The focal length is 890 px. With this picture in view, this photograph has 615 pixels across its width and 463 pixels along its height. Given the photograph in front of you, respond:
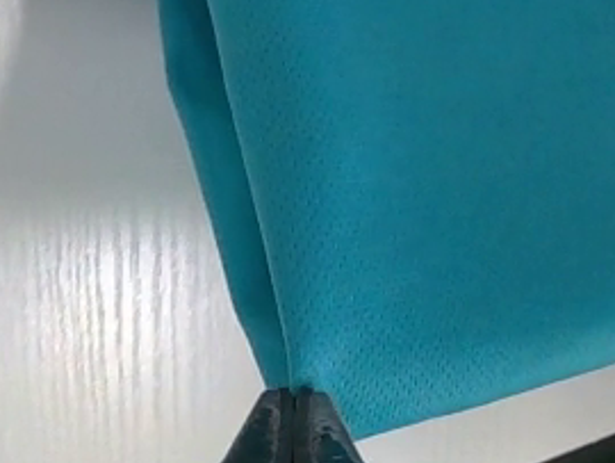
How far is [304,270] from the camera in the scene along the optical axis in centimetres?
16.0

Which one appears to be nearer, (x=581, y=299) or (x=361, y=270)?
(x=361, y=270)

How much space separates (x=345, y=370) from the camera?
157 millimetres

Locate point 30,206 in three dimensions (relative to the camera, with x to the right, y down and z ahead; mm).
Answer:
(-61, -5, 191)

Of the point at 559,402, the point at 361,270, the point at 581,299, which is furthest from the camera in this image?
the point at 559,402

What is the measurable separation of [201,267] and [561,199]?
0.087 metres

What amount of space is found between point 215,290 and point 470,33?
8.7 cm

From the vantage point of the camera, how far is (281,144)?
0.536 feet

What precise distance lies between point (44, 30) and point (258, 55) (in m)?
0.051

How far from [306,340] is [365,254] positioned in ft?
0.069

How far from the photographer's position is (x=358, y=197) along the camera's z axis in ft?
0.550

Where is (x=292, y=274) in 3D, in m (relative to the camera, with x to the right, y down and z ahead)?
(-0.003, 0.008, 0.159)

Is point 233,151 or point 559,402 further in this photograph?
point 559,402

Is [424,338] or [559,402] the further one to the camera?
[559,402]

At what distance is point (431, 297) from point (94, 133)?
0.272ft

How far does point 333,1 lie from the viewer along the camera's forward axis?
0.173 meters

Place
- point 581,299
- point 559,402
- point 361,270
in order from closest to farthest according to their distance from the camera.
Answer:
point 361,270 → point 581,299 → point 559,402

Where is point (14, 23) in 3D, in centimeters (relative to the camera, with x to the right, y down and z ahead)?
(-6.0, -4.2, 18.1)

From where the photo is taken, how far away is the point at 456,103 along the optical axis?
188 mm

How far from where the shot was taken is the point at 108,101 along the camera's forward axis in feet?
0.646

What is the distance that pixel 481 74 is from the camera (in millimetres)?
196

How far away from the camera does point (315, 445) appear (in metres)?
0.113

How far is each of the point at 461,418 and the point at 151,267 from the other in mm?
134
